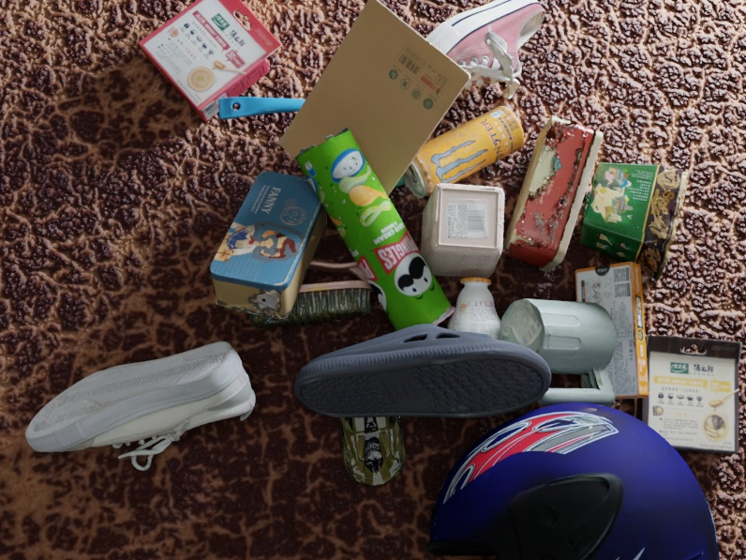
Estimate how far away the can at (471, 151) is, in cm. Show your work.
Edges: (404, 181), (521, 122)
Real size ≈ 15.4 cm
Apparent size = √((521 - 404)² + (181 - 122)²) = 131 px
Focal length ≈ 860 px
Distance from the camera = focal length × real size / apparent size = 860 × 15.4 / 131 = 101.1 cm
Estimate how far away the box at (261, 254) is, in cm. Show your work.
Edges: (295, 176), (242, 312)
Real size ≈ 16.0 cm
Apparent size = √((295 - 242)² + (312 - 176)²) = 146 px
Distance from the camera = focal length × real size / apparent size = 860 × 16.0 / 146 = 94.2 cm
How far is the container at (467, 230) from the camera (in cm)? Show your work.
Edges: (460, 183), (460, 277)
Real size ≈ 10.6 cm
Apparent size = 277 - 183 = 94 px
Distance from the camera = focal length × real size / apparent size = 860 × 10.6 / 94 = 97.0 cm
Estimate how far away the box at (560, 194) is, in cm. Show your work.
Edges: (576, 124), (529, 263)
Real size ≈ 17.3 cm
Apparent size = √((576 - 529)² + (263 - 124)²) = 147 px
Distance from the camera = focal length × real size / apparent size = 860 × 17.3 / 147 = 101.2 cm
